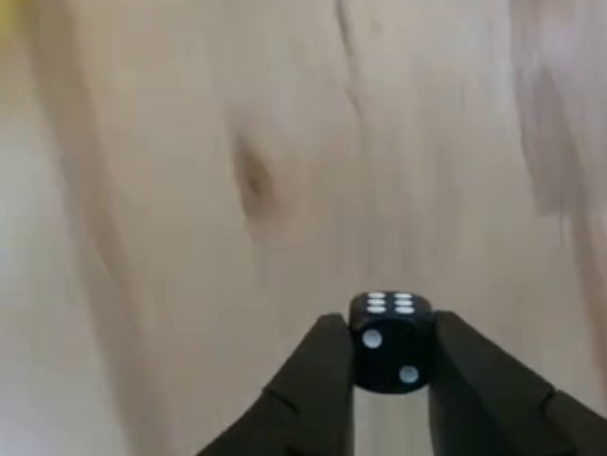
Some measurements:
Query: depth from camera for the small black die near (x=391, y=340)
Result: Looks like 90 millimetres.
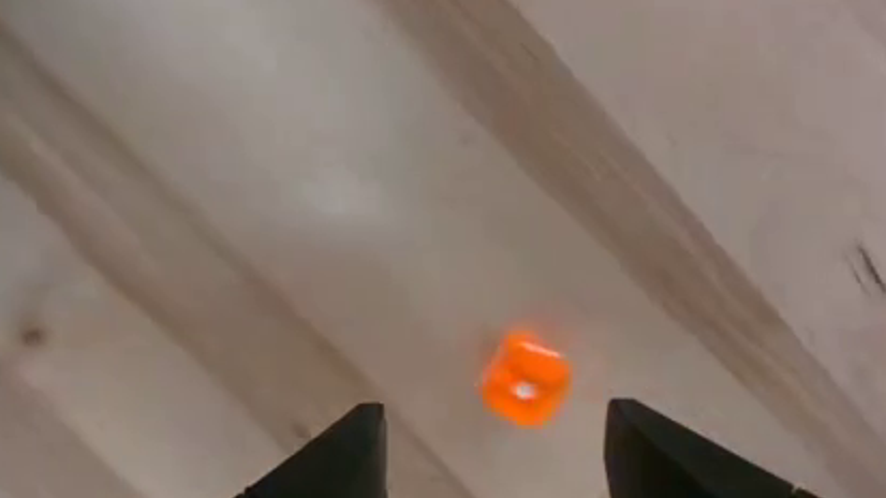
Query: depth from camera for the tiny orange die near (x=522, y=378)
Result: Looks like 148 millimetres.
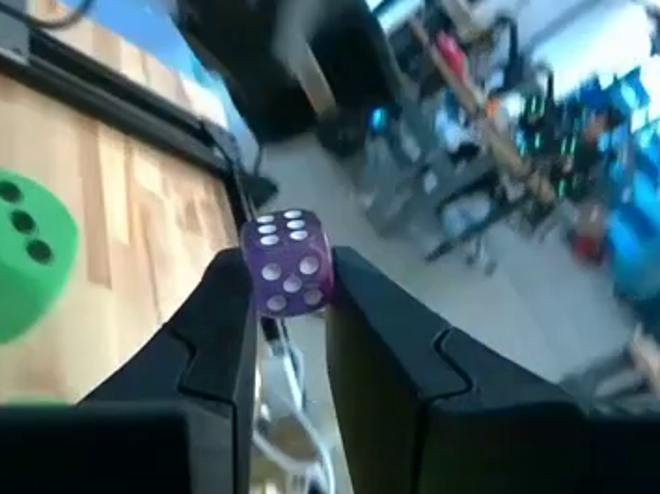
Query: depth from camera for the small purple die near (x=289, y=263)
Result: Looks like 98 millimetres.
